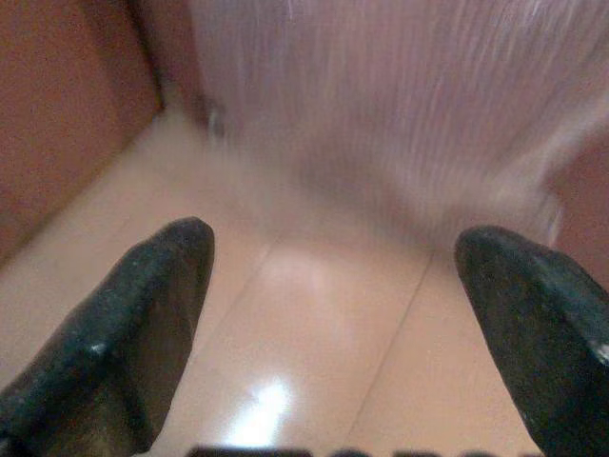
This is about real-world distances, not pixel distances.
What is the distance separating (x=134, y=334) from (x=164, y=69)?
0.78 meters

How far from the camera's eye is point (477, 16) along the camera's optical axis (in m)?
0.28

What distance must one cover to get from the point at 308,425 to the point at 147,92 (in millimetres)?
763

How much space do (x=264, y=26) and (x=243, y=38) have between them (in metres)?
0.04

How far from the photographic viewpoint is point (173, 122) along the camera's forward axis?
90.5 centimetres

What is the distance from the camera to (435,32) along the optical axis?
30.8 centimetres

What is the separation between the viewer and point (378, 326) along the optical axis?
746mm

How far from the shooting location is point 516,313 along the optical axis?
0.08m

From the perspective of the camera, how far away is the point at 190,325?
0.09 metres

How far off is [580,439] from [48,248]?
97.2 centimetres

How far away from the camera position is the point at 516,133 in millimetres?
342

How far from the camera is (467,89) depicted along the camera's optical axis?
333 millimetres

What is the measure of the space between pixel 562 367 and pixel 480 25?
0.983ft

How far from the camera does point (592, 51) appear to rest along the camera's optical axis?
10.55 inches

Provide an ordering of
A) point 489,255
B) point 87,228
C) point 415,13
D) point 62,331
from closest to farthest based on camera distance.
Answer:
1. point 62,331
2. point 489,255
3. point 415,13
4. point 87,228

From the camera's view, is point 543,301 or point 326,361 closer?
point 543,301

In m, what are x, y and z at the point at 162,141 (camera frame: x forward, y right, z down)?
(0.955, -0.351, -0.206)

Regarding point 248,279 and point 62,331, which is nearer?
point 62,331

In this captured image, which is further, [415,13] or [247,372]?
[247,372]

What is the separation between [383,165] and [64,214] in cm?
73.1

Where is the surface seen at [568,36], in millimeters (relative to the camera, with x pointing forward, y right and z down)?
(267, 189, -132)

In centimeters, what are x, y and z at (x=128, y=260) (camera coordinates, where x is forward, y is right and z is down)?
(7.1, -3.3, 0.7)

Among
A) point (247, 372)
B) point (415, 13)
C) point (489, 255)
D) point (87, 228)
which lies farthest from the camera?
point (87, 228)
